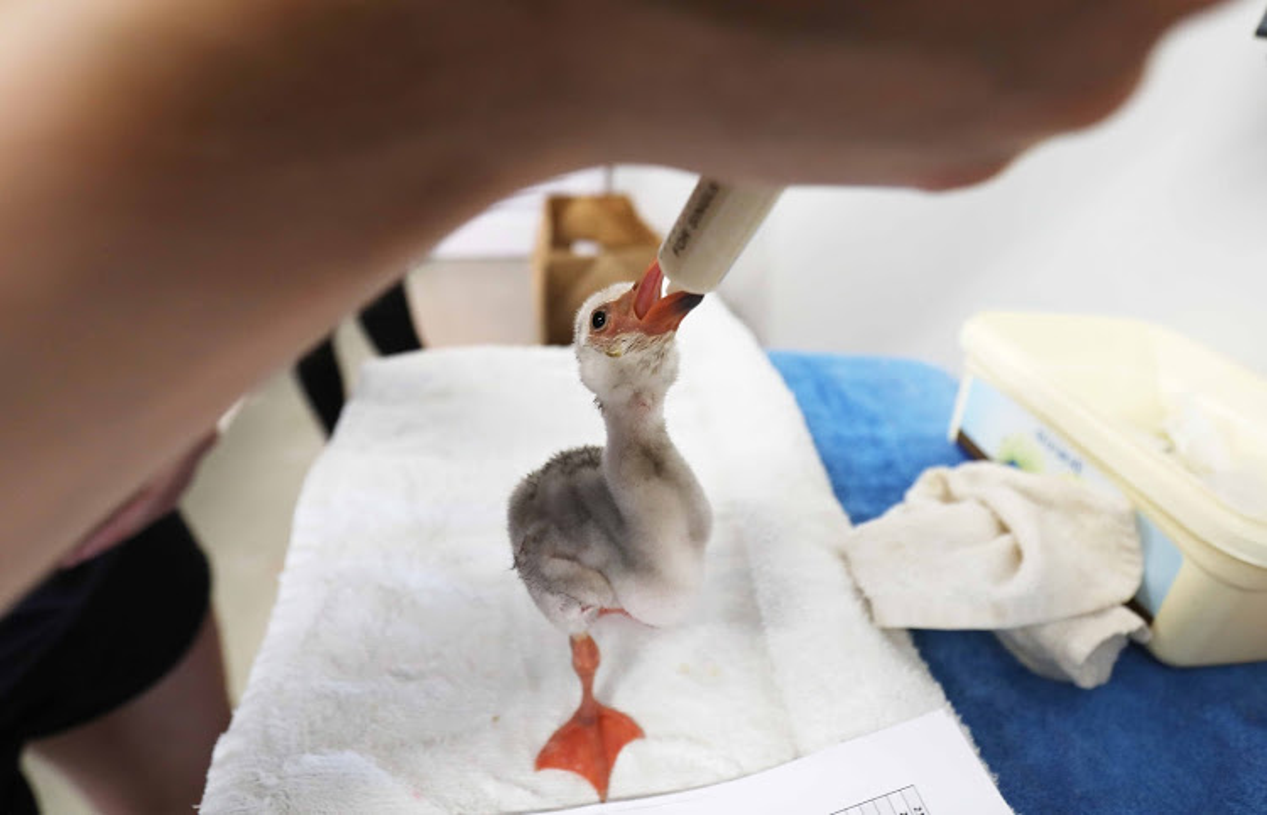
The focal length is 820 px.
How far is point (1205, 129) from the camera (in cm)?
45.0
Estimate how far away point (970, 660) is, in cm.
40.8
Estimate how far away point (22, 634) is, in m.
0.369
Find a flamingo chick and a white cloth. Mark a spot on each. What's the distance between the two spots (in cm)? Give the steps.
Flamingo chick: at (615, 508), depth ≈ 30.5 cm
White cloth: at (1009, 567), depth ≈ 39.4 cm
Gap in the image plane ≈ 19.1 cm
Depth gap = 39.4 - 30.5 = 8.9 cm
Distance = sqrt(gap in the image plane^2 + depth gap^2) = sqrt(19.1^2 + 8.9^2) = 21.1 cm
